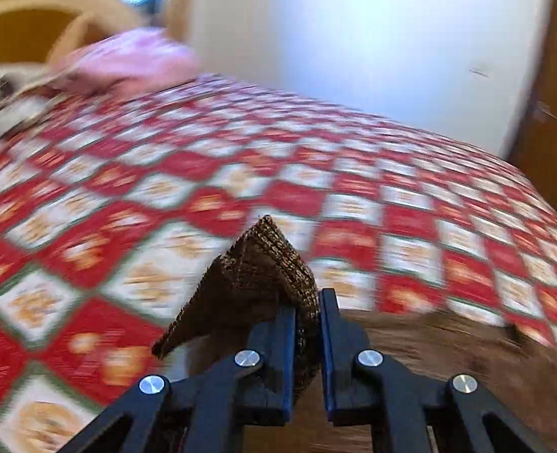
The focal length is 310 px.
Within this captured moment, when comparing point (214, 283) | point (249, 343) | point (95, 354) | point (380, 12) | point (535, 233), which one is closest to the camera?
point (249, 343)

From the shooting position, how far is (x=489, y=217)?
1.439ft

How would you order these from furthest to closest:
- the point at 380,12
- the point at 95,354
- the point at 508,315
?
the point at 380,12, the point at 508,315, the point at 95,354

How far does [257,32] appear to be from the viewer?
4.241 ft

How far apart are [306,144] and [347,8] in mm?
1118

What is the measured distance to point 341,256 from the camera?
0.988ft

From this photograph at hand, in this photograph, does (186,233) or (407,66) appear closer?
(186,233)

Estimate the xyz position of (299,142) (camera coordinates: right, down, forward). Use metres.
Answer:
(0.039, -0.157, 0.564)

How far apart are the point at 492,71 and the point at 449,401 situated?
1.83 meters

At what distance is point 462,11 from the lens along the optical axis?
3.530 feet

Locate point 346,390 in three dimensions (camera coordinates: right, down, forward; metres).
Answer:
(0.016, 0.040, 0.067)

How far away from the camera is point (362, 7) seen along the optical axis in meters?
1.17

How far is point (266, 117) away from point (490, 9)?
147.3 centimetres

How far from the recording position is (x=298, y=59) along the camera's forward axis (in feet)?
4.47

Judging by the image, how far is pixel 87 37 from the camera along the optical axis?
29.05 inches

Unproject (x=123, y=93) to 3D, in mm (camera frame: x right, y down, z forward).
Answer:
(-407, -334, 673)

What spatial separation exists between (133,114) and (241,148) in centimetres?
28.2

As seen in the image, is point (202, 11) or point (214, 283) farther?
point (202, 11)

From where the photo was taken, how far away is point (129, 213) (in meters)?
0.30

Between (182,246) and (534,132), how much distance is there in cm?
203.1

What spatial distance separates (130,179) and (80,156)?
0.12 m

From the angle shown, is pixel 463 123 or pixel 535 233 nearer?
pixel 535 233

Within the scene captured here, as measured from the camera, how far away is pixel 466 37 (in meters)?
1.15
